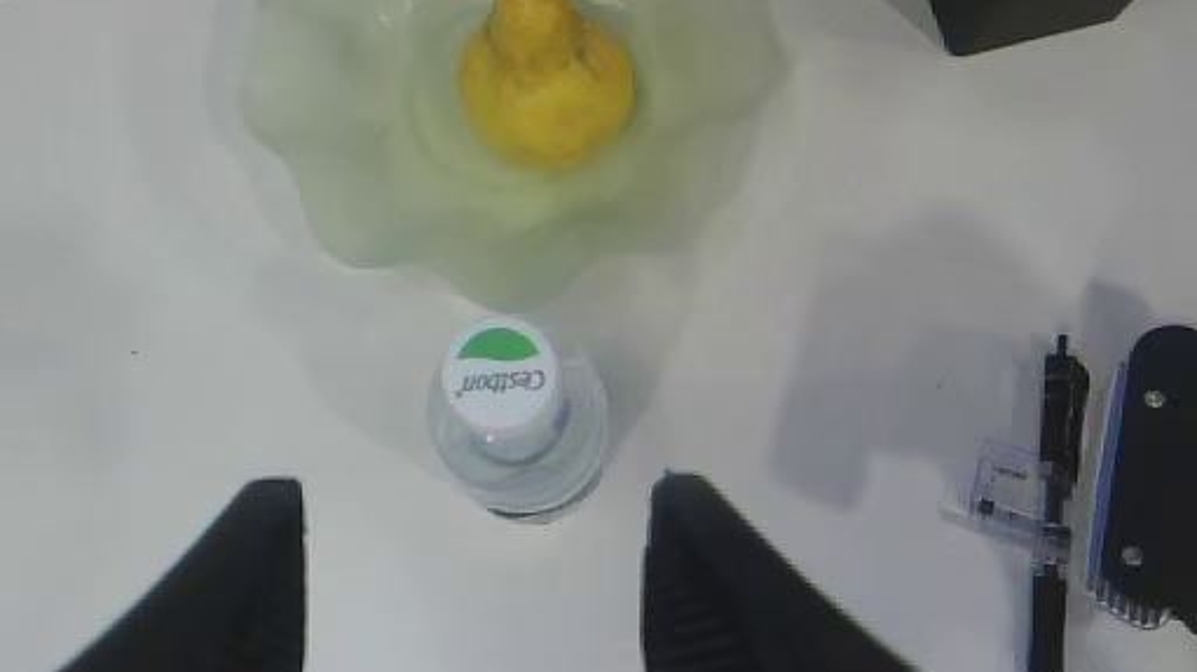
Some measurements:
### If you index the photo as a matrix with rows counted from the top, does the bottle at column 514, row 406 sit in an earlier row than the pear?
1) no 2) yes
1

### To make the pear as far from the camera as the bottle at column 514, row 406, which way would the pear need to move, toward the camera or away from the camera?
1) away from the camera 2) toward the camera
2

